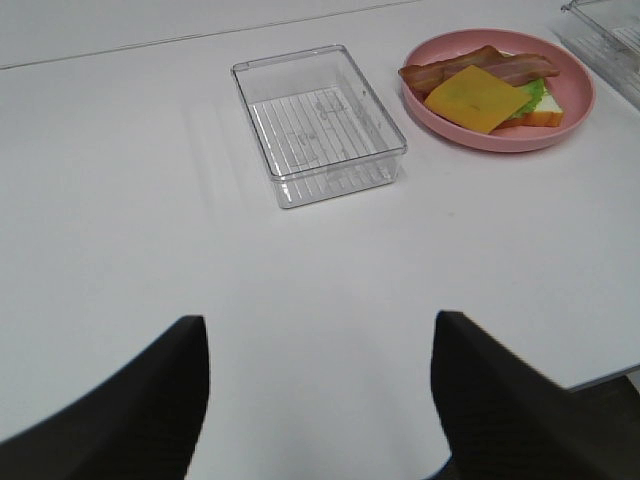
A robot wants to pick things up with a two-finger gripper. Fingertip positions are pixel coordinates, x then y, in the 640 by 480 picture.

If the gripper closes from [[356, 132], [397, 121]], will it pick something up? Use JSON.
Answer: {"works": true}

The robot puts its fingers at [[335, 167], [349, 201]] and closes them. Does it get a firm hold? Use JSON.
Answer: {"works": true}

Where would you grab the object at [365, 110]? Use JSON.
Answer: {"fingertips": [[345, 116], [380, 95]]}

